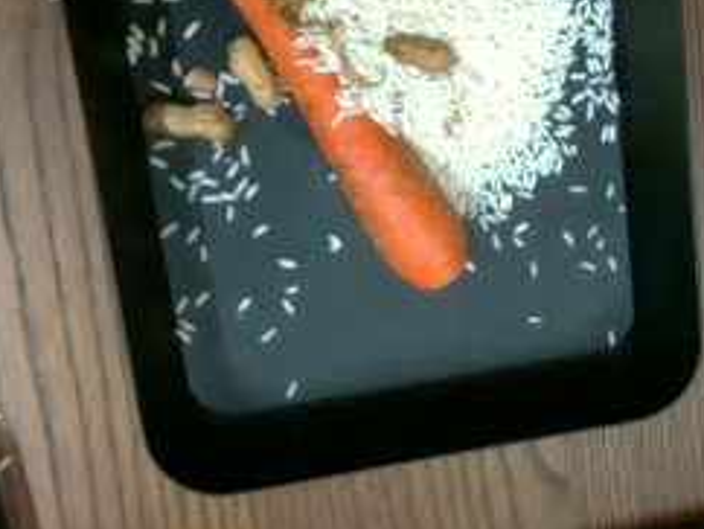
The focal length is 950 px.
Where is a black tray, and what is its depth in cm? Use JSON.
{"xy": [400, 373], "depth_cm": 34.6}
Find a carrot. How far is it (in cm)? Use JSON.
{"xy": [405, 213], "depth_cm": 31.2}
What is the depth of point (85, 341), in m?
0.324
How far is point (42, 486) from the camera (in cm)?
33.1
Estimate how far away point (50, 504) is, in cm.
33.3
